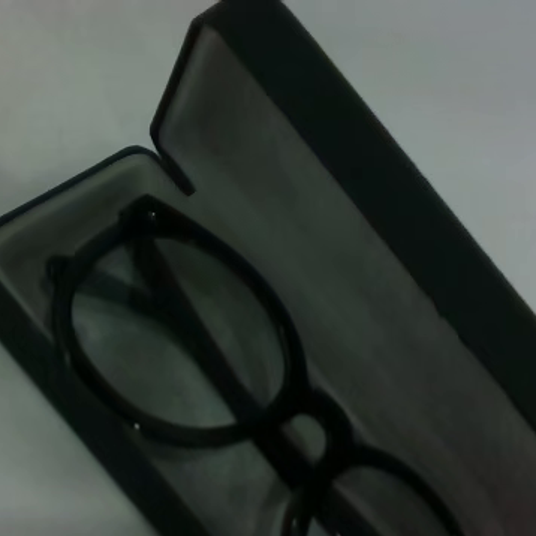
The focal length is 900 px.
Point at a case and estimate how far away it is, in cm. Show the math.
Location: (396, 285)
Endpoints: (159, 533), (493, 263)
Size in the image = sqrt((493 - 159)**2 + (533 - 263)**2) = 429 px
Real size ~ 9.4 cm
Depth = focal length * real size / size in the image = 900 * 9.4 / 429 = 19.7 cm
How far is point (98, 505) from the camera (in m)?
0.20
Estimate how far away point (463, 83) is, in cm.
33.8
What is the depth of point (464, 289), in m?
0.17
